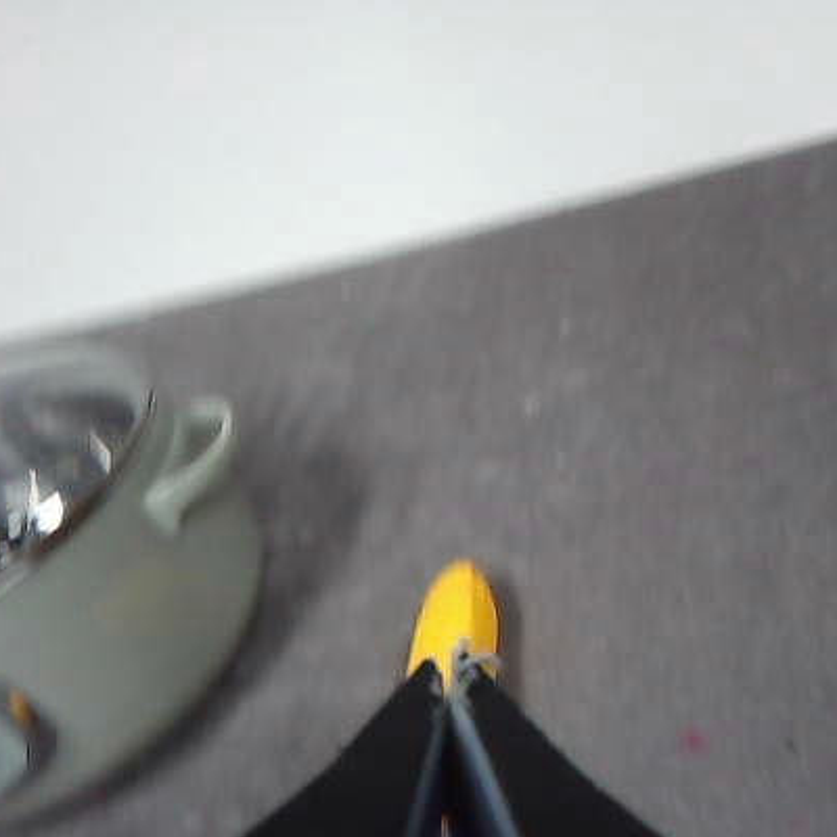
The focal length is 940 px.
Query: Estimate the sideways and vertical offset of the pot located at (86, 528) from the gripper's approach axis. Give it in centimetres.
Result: Left: 15.6 cm, down: 8.3 cm
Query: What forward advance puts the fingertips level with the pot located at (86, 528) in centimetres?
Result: ~26.1 cm
